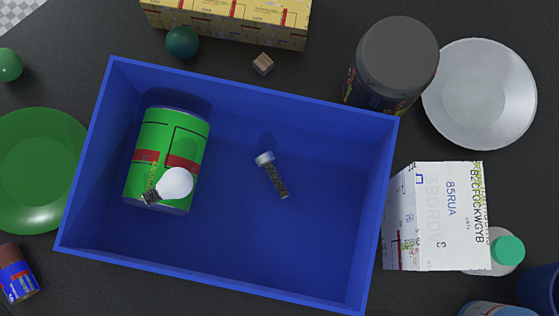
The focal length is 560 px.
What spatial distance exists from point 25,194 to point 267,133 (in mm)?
290

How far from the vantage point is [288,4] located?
63.8 cm

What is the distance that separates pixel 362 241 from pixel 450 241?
13.1cm

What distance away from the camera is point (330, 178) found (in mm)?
667

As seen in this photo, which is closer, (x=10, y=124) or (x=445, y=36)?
(x=10, y=124)

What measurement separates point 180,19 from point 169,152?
6.77 inches

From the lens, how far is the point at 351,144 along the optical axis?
2.216 feet

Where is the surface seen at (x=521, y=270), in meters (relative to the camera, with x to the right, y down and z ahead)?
(0.284, 0.133, 0.653)

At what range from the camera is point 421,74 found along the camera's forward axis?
54.9 centimetres

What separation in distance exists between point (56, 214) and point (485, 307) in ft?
1.594

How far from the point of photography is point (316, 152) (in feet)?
2.208

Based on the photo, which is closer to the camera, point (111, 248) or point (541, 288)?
point (541, 288)

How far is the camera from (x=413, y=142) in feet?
2.230

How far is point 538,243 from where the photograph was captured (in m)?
0.659

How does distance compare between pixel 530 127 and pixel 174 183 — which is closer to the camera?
pixel 174 183

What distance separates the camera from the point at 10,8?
1.598 meters

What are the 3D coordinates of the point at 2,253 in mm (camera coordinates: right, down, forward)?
(-302, 104, 618)

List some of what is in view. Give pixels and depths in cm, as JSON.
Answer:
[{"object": "box", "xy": [436, 218], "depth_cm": 49.4}, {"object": "ball", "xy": [182, 42], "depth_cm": 66.0}, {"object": "bulb", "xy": [170, 186], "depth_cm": 56.4}]
